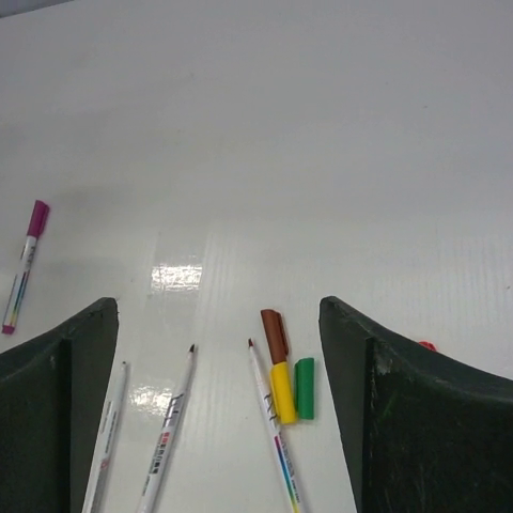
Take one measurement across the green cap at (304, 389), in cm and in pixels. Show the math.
Actual size ≈ 4.1 cm
Opposite edges: (304, 358), (304, 419)
Size in the image = 419 − 358 = 61 px
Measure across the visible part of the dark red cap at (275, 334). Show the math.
Actual size ≈ 4.0 cm
Opposite edges: (269, 309), (282, 362)
Size in the image = √((282 − 269)² + (362 − 309)²) = 55 px
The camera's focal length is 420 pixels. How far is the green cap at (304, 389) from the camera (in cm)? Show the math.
Depth = focal length × actual size ÷ size in the image = 420 × 4.1 ÷ 61 = 28.2 cm
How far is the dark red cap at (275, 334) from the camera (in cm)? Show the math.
Depth = focal length × actual size ÷ size in the image = 420 × 4.0 ÷ 55 = 30.5 cm
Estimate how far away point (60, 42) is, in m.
0.552
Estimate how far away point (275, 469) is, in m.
0.286
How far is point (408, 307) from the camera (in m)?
0.297
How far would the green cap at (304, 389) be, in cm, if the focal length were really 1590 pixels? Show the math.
Depth = focal length × actual size ÷ size in the image = 1590 × 4.1 ÷ 61 = 106.9 cm
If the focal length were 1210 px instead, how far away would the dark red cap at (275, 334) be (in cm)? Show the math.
Depth = focal length × actual size ÷ size in the image = 1210 × 4.0 ÷ 55 = 88.0 cm
